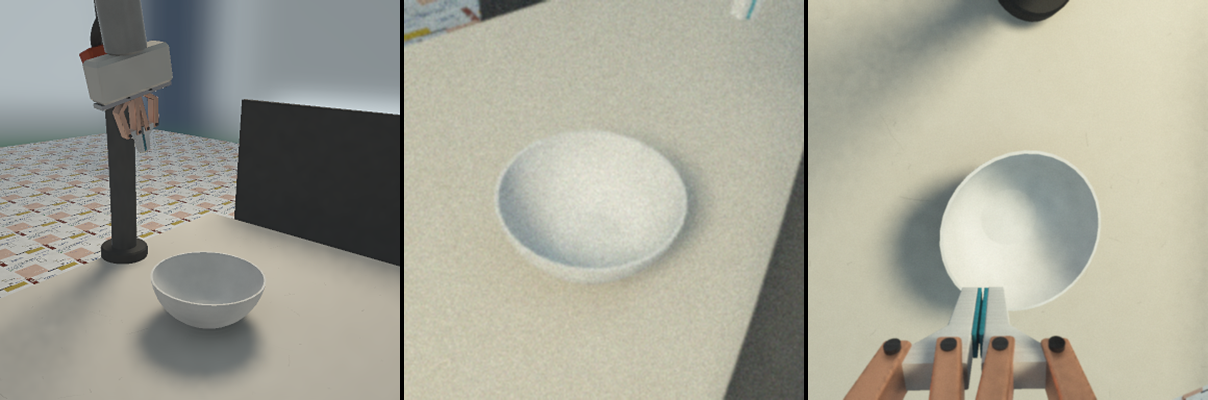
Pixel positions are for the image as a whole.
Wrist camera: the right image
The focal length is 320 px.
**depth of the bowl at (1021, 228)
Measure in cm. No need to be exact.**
about 39 cm

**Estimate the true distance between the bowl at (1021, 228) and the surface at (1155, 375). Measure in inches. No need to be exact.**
about 14 in

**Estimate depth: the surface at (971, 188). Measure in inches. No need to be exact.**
about 14 in

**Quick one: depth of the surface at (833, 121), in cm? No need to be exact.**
about 31 cm

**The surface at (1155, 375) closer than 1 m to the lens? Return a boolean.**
true

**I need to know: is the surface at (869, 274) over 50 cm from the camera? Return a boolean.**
false

